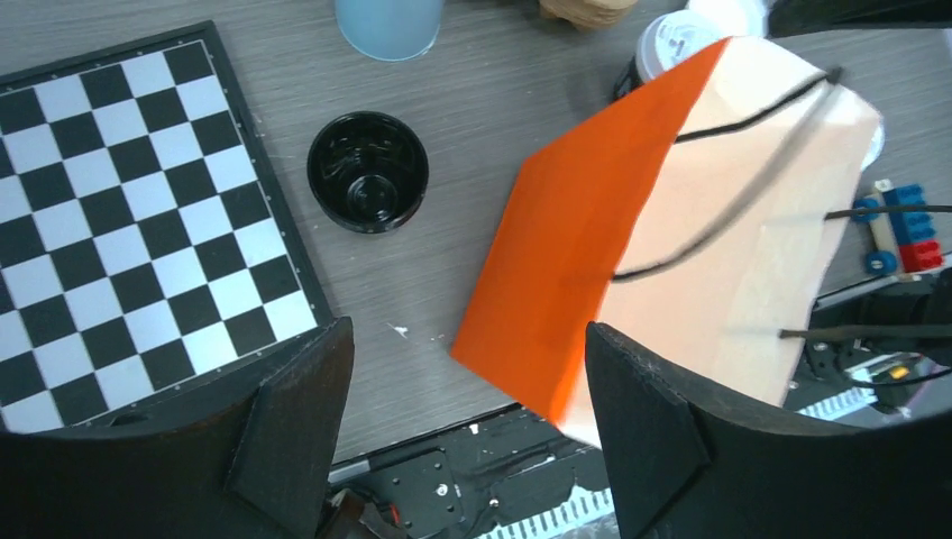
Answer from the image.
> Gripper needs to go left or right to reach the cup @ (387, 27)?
left
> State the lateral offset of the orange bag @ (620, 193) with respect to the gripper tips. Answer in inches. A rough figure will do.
right by 3
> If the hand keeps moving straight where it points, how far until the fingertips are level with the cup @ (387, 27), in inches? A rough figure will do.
15
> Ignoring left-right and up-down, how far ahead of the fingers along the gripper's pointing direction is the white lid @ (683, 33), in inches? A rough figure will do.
14
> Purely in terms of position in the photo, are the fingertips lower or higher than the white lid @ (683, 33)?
lower
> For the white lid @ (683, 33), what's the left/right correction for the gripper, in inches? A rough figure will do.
right by 8
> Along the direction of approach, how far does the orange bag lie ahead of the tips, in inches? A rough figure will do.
4
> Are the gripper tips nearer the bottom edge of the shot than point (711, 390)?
no
